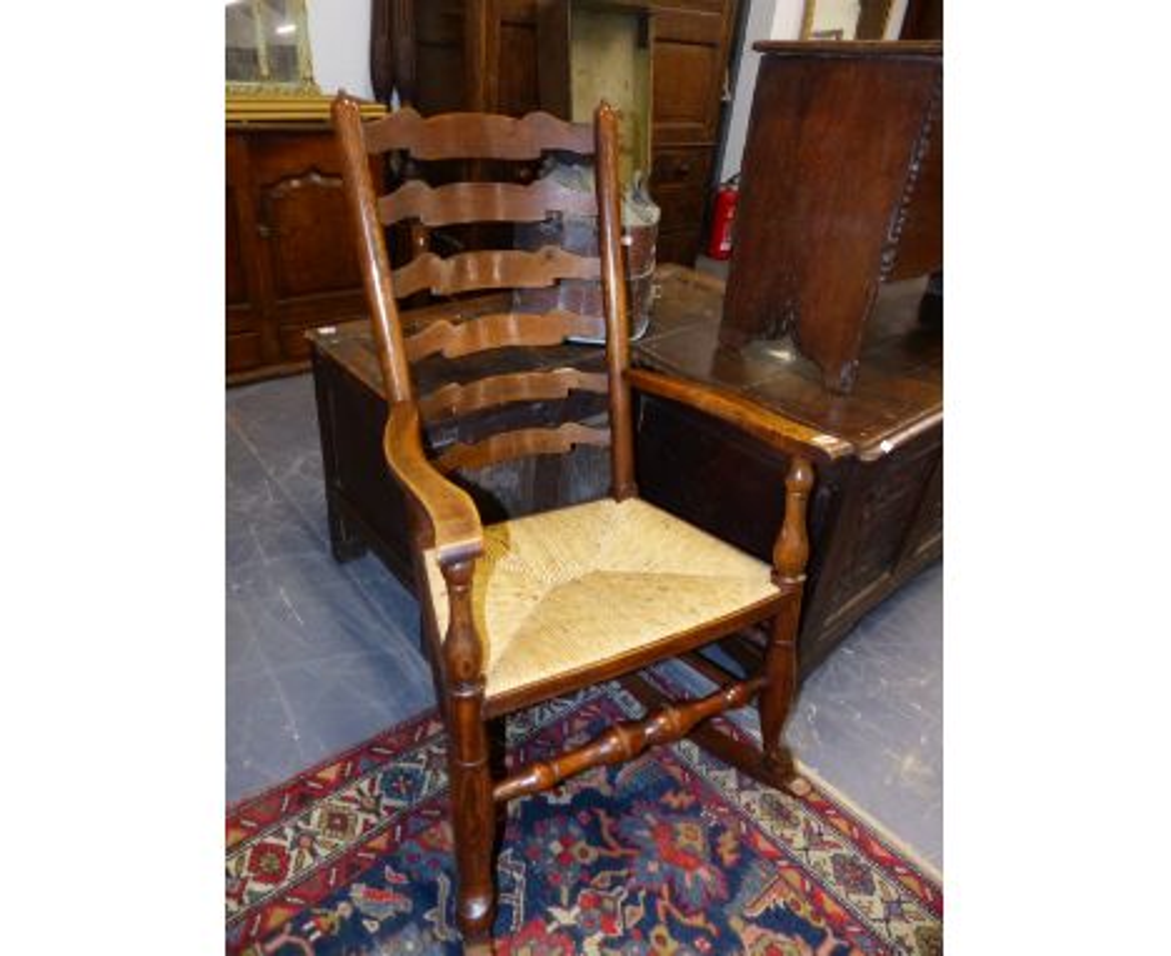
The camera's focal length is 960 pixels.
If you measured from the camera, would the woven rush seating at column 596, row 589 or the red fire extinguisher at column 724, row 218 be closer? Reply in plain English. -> Weighing the woven rush seating at column 596, row 589 against the red fire extinguisher at column 724, row 218 for camera distance, the nearer is the woven rush seating.
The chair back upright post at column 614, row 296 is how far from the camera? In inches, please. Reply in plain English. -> The camera is separated from the chair back upright post at column 614, row 296 by 61.9 inches.
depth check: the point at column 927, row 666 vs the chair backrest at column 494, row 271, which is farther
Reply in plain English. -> Seen from the camera, of the point at column 927, row 666 and the chair backrest at column 494, row 271 the further one is the point at column 927, row 666.
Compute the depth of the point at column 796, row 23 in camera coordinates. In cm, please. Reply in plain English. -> Along the camera's viewing axis, the point at column 796, row 23 is 405.3 centimeters out.
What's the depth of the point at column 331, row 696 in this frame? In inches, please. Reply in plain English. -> In camera coordinates, the point at column 331, row 696 has a depth of 68.6 inches.
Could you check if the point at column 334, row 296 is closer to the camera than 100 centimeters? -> No.
